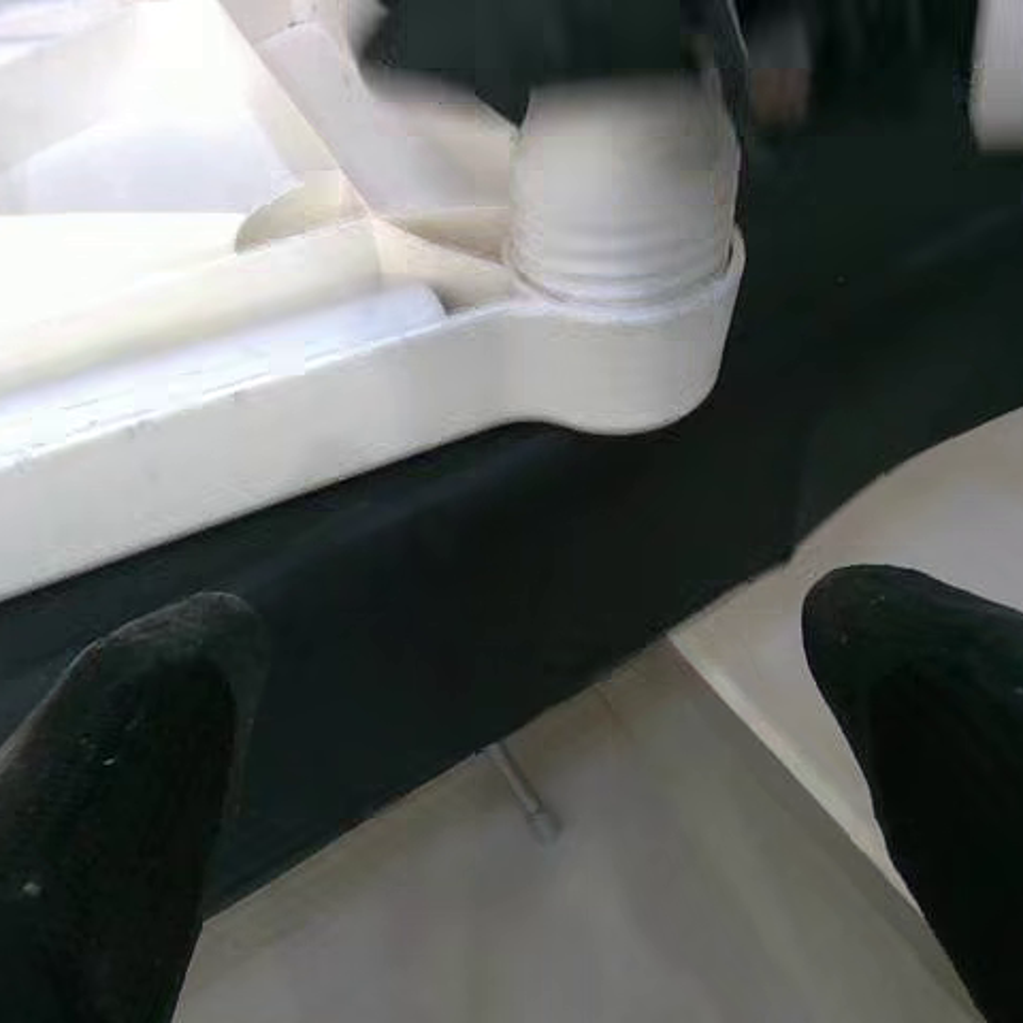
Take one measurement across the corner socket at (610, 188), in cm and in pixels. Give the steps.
Real span ≈ 4.5 cm
Opposite edges: (514, 188), (736, 188)
Apparent span = 736 − 514 = 222 px
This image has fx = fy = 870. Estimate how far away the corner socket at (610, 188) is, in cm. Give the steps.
Depth = focal length × real span / apparent span = 870 × 4.5 / 222 = 17.6 cm
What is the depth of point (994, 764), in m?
0.069
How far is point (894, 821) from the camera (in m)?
0.082
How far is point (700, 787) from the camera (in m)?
0.853
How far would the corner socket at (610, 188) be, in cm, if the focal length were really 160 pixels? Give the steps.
Depth = focal length × real span / apparent span = 160 × 4.5 / 222 = 3.2 cm
